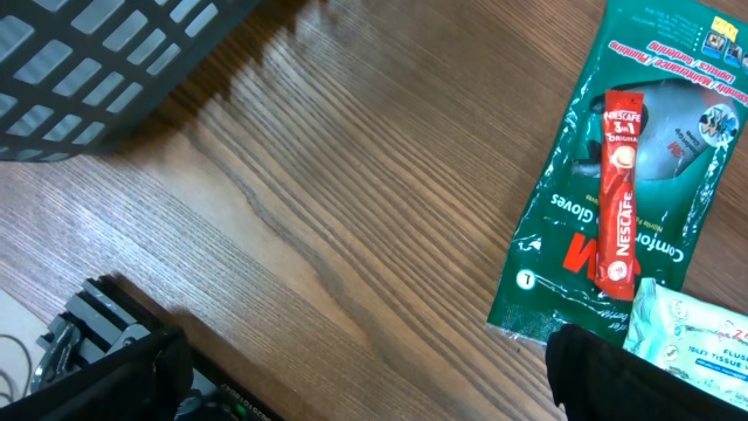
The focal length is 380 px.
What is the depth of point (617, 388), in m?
0.073
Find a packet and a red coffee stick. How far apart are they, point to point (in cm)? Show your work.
Packet: pixel (669, 53), depth ≈ 28.6 cm
Red coffee stick: pixel (624, 103), depth ≈ 28.3 cm
Gap across the image ≈ 5.4 cm
Depth gap = 28.6 − 28.3 = 0.3 cm
Straight-line distance = √(gap across the image² + depth gap²) = √(5.4² + 0.3²) = 5.4 cm
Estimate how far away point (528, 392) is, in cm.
29.5
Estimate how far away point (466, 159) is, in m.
0.301
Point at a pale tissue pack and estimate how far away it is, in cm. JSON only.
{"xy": [686, 335], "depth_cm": 26.5}
